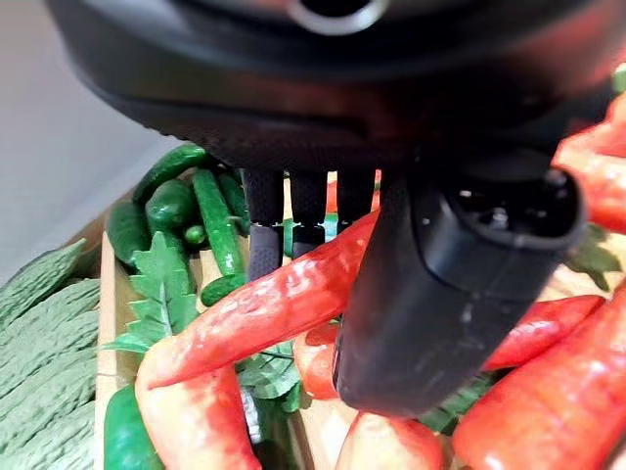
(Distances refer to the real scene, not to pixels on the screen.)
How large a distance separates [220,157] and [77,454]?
223 mm

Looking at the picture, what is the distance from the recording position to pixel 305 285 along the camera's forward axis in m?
0.095

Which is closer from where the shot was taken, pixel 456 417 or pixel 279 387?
pixel 456 417

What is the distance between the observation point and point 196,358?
99 millimetres

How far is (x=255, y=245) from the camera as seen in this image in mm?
130

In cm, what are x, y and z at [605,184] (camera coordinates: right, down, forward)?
(10.8, -2.4, 11.4)

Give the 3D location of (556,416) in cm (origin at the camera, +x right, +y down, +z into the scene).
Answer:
(7.3, 5.4, 9.4)

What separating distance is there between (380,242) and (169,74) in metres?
0.045

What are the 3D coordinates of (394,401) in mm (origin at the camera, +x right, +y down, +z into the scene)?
(17, 40, 77)

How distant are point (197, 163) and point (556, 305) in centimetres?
37.6

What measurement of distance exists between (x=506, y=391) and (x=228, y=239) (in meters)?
0.240

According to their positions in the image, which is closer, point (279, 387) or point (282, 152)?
point (282, 152)

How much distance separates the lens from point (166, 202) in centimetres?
30.9

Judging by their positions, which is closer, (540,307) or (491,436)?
(491,436)

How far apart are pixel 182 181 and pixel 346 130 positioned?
34.3 centimetres

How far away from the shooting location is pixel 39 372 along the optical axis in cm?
25.6

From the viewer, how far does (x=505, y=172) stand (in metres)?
0.051

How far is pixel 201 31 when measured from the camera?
37mm

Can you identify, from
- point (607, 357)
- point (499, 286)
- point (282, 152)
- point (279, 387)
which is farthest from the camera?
point (279, 387)

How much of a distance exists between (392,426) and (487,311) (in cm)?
9.2

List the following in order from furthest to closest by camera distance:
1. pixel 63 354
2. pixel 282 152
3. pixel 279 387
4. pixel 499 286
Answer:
pixel 63 354 > pixel 279 387 > pixel 282 152 > pixel 499 286

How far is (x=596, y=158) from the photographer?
119 mm

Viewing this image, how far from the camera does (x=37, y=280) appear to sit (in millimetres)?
345
